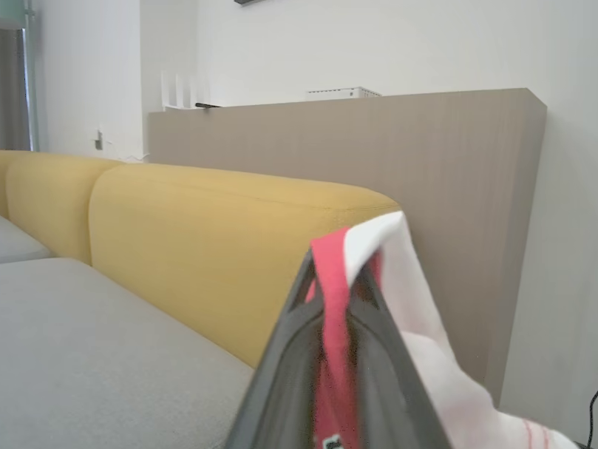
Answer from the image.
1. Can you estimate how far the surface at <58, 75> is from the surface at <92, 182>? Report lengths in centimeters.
Roughly 141.5 cm.
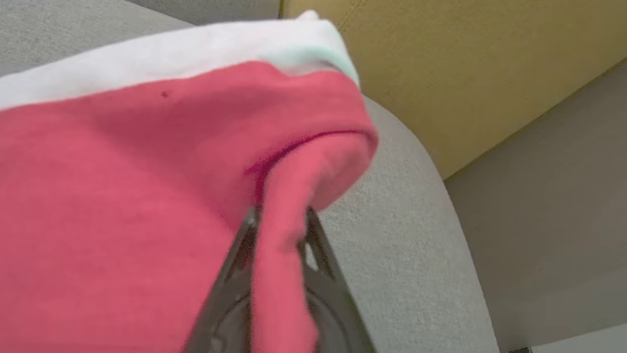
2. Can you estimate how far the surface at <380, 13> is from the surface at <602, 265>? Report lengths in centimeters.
Roughly 33.5 cm.
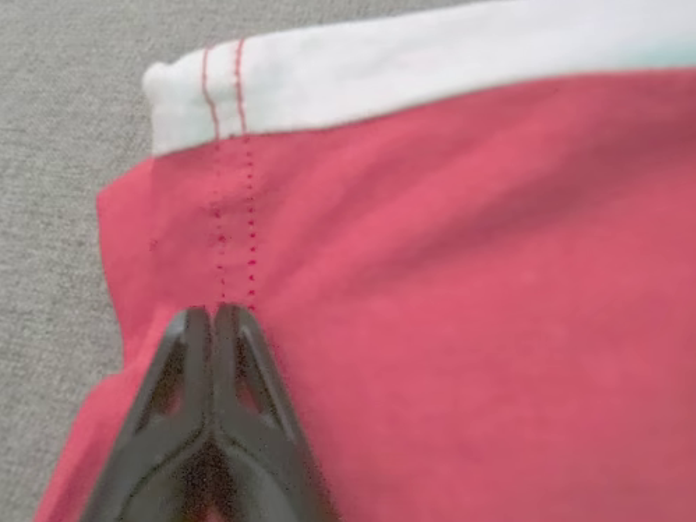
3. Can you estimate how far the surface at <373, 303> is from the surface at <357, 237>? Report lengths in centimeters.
Roughly 1.2 cm.
